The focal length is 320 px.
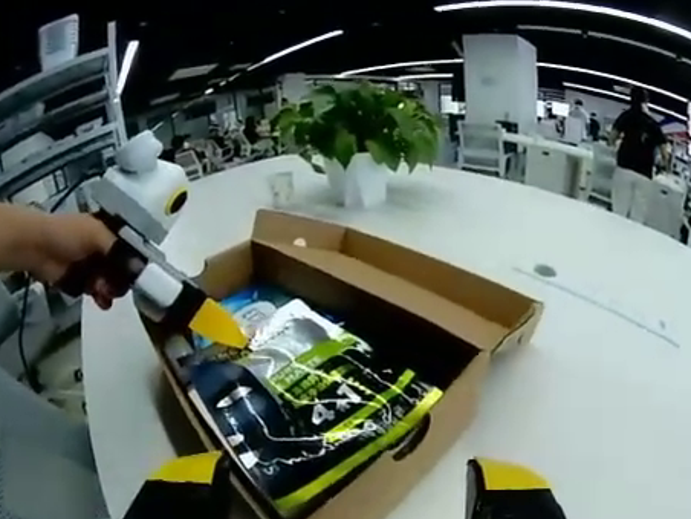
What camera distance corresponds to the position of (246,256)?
1.206 ft

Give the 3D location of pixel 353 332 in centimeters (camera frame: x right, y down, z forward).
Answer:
(0.6, 5.5, 23.9)

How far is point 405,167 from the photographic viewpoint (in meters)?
1.184

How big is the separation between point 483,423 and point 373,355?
0.370 feet

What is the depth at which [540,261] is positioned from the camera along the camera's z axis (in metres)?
0.461

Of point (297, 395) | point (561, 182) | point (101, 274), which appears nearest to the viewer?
point (297, 395)

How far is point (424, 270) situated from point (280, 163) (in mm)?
1366

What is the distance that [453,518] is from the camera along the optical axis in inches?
5.98

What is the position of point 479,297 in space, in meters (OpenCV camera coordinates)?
(0.143, 0.038, 0.325)

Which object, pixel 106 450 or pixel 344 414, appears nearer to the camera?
pixel 344 414

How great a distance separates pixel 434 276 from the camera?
36.5 cm

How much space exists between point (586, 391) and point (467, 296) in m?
0.166

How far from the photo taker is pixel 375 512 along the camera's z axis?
0.460 ft

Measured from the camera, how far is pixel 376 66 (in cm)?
554.7

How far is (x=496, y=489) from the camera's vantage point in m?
0.063

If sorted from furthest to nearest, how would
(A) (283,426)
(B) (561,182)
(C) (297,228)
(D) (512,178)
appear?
(D) (512,178)
(B) (561,182)
(C) (297,228)
(A) (283,426)

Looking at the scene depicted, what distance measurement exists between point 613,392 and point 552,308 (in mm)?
146

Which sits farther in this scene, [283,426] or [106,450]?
[106,450]

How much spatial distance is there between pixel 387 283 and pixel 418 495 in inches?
8.94

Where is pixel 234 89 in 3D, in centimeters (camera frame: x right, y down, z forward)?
(-220.0, -353.1, 567.5)

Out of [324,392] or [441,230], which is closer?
[324,392]

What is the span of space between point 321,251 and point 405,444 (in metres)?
0.319

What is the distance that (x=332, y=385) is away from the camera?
0.190 metres
